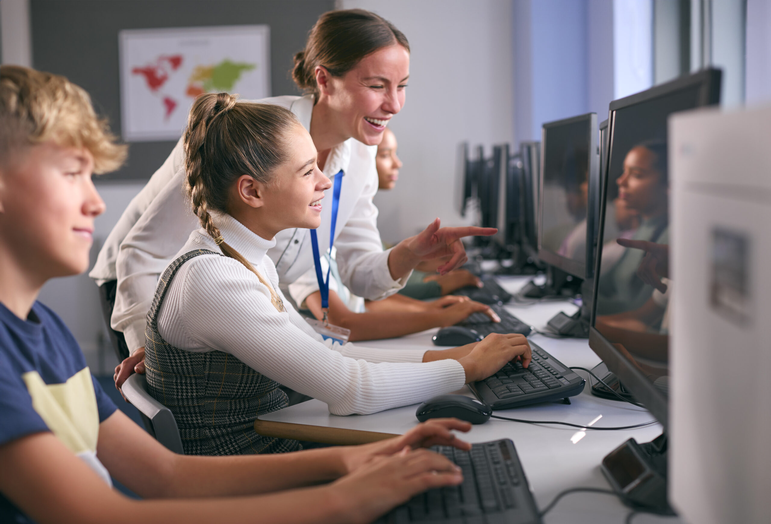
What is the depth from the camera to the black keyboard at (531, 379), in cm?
115.1
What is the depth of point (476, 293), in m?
2.291
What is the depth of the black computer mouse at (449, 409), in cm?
104.1
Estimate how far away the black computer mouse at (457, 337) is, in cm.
157.7
